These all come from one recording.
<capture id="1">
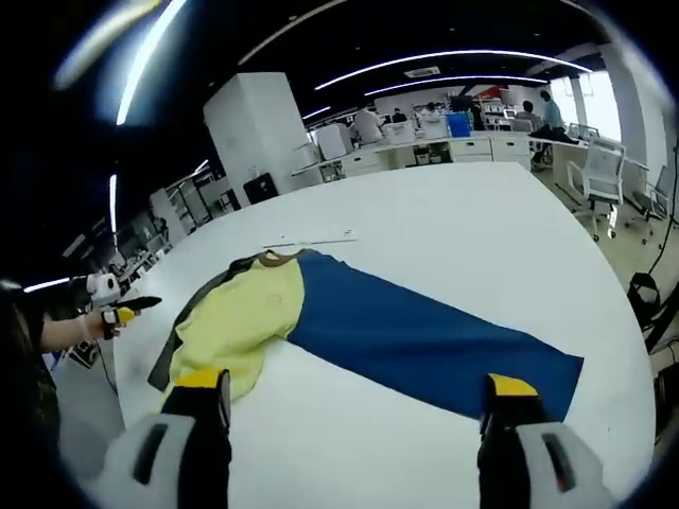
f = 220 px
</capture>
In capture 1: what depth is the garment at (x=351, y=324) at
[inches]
~9.8 inches.
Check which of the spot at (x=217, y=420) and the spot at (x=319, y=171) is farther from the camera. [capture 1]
The spot at (x=319, y=171).
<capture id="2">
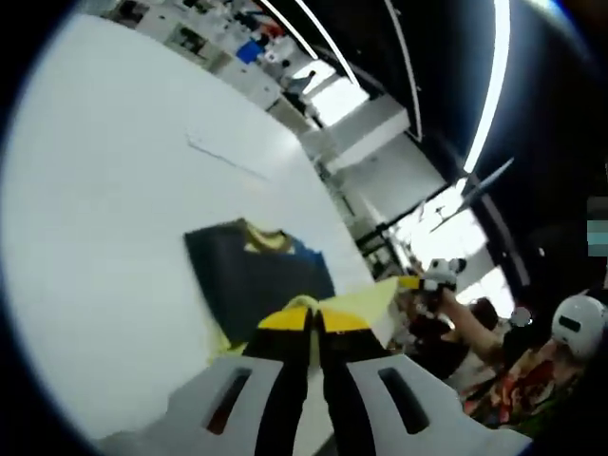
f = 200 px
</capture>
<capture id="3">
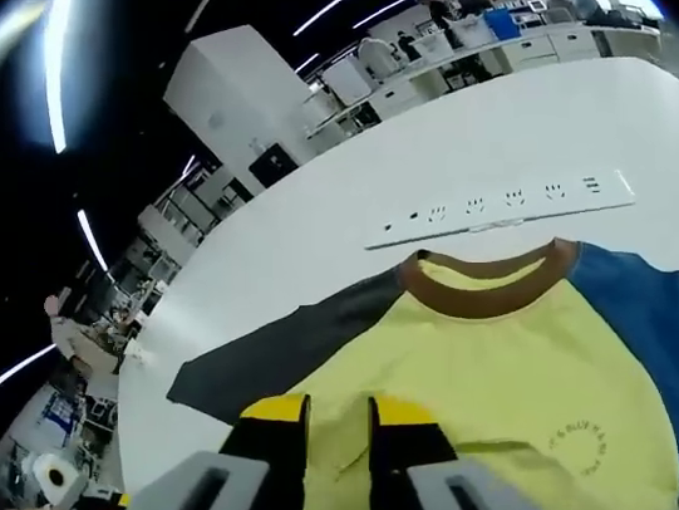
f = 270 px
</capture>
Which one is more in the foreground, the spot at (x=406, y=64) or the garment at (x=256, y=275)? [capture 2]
The garment at (x=256, y=275).
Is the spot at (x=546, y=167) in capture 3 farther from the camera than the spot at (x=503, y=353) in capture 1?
Yes.
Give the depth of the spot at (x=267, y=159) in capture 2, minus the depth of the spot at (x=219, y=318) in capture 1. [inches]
11.9 inches.
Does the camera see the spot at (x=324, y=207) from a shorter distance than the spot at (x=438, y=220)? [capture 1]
No.
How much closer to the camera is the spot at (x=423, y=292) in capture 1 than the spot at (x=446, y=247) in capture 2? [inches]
136.6 inches.
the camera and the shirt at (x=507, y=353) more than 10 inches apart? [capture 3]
No.
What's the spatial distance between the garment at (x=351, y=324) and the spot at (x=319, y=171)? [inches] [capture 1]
~134.8 inches.
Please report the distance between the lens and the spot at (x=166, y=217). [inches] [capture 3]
~198.1 inches.
